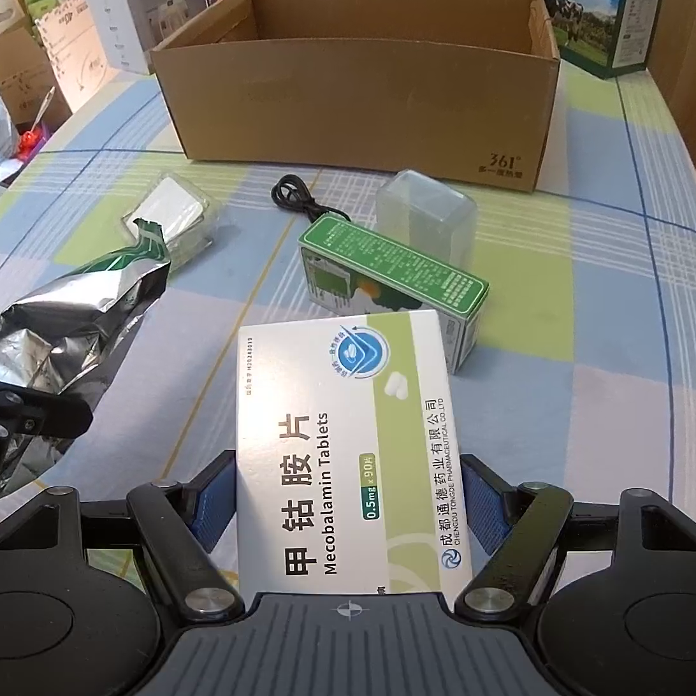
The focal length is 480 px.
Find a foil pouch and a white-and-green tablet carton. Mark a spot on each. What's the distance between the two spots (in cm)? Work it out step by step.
Foil pouch: at (61, 340), depth ≈ 17.4 cm
White-and-green tablet carton: at (348, 457), depth ≈ 13.0 cm
Gap in the image plane ≈ 12.5 cm
Depth gap = 17.4 - 13.0 = 4.4 cm
Total distance = √(gap in the image plane² + depth gap²) = √(12.5² + 4.4²) = 13.3 cm
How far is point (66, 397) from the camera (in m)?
0.171
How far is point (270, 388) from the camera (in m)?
0.140
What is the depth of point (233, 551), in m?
0.217
